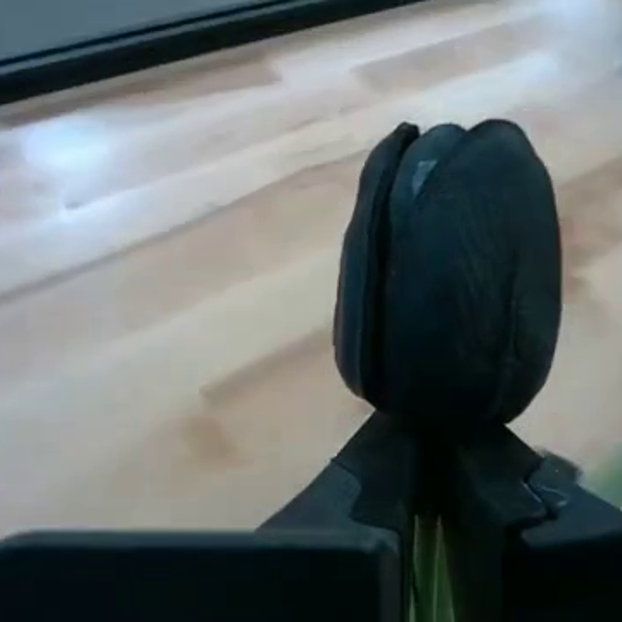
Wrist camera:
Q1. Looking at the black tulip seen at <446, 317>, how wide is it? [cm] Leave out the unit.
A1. 3.7

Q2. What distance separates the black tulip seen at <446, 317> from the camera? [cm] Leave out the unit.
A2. 8.8

